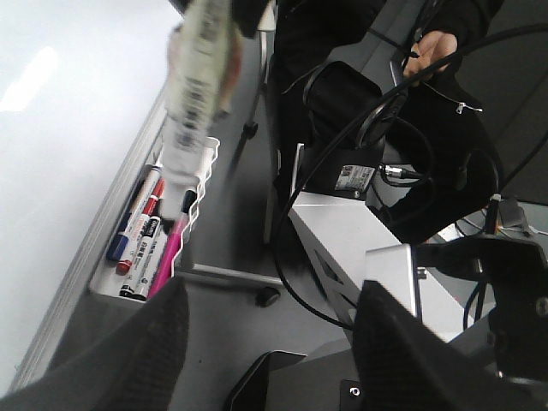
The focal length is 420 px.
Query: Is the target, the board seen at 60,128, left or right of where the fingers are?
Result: Left
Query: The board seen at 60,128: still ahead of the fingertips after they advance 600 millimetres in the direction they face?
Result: No
